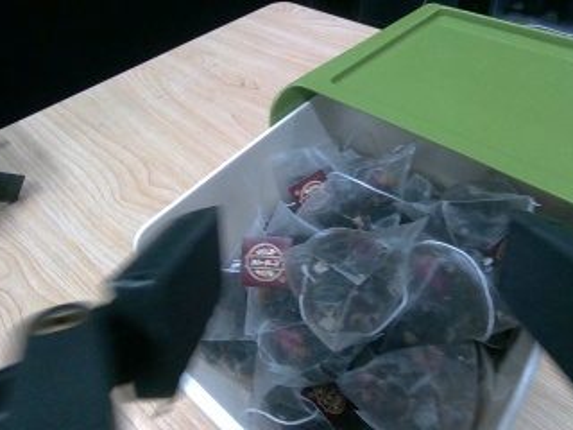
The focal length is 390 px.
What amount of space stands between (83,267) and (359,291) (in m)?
0.232

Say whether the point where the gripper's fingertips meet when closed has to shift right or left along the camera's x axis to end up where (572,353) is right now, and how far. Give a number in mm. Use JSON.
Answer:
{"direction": "right", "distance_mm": 33}

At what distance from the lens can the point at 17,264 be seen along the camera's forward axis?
0.984 feet

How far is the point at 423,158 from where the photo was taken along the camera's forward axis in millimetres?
166

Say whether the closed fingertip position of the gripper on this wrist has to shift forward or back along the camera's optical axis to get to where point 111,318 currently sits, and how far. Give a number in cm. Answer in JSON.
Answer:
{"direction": "back", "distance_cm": 4.6}

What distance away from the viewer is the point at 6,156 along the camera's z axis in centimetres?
39.1

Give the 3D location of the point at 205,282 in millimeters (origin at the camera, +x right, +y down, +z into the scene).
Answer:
(-17, 14, 85)

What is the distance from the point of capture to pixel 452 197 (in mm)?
148

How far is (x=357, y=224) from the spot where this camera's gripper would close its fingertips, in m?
0.060

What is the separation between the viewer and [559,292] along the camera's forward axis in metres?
0.070

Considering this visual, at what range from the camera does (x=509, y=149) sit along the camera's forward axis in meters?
0.141

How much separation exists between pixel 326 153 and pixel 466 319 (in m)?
0.106

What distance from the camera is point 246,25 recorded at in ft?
1.784

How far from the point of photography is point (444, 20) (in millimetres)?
224

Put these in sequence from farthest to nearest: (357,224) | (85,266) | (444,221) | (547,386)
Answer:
(85,266) → (547,386) → (357,224) → (444,221)

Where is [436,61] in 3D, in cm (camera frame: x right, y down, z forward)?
(7.7, -7.8, 19.2)

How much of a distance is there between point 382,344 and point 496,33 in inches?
7.21

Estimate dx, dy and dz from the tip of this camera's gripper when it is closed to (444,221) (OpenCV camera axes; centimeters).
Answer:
(4.0, -0.4, 2.9)

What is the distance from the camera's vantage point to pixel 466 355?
0.136 m

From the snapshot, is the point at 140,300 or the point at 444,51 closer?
the point at 140,300

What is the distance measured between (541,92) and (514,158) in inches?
2.26

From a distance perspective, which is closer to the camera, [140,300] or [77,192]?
[140,300]

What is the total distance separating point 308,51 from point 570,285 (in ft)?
1.530

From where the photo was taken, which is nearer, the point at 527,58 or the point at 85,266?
the point at 527,58

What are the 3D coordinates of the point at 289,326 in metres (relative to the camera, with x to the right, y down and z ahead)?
(0.001, 0.045, 0.159)

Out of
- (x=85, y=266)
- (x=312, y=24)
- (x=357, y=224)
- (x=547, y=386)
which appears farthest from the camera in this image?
(x=312, y=24)

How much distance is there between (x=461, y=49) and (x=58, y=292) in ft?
0.970
